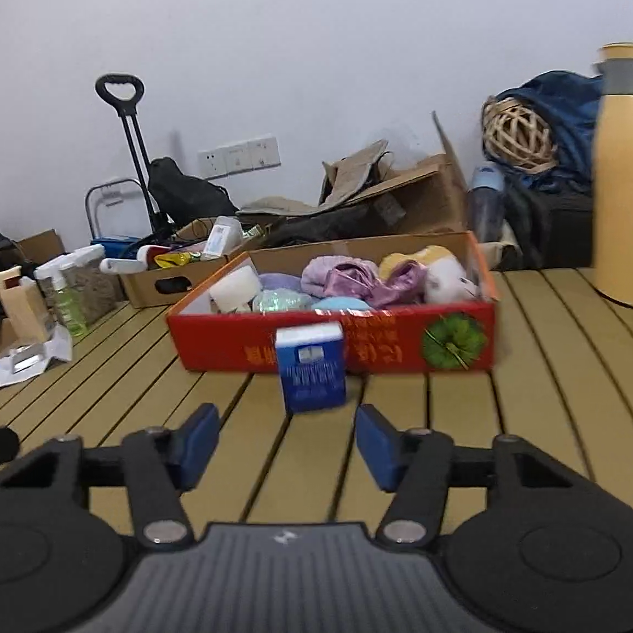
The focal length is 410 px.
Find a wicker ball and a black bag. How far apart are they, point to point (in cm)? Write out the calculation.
Wicker ball: at (515, 132), depth ~ 73.8 cm
Black bag: at (186, 199), depth ~ 97.0 cm
Difference in the image plane ~ 76.9 cm
Depth difference = 97.0 - 73.8 = 23.2 cm
Distance = sqrt(difference in the image plane**2 + depth difference**2) = sqrt(76.9**2 + 23.2**2) = 80.3 cm
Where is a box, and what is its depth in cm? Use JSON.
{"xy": [396, 337], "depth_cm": 33.5}
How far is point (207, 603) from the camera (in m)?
0.041
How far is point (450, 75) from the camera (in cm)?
85.0
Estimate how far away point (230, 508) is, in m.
0.255
